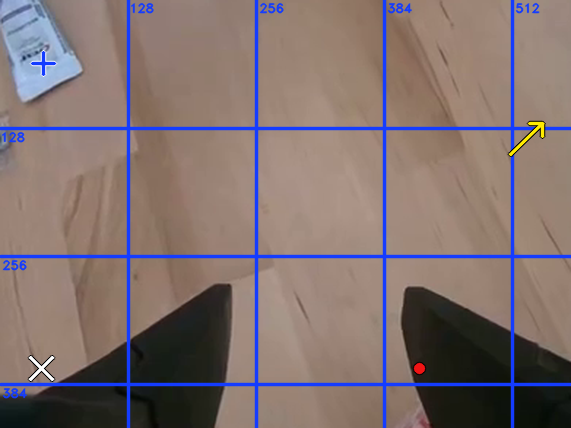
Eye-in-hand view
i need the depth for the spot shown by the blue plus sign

254 mm

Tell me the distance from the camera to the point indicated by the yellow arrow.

196 mm

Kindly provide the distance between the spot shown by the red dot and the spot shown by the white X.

179 mm

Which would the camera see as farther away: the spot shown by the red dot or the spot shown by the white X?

the spot shown by the white X

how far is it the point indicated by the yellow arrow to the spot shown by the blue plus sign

247 mm

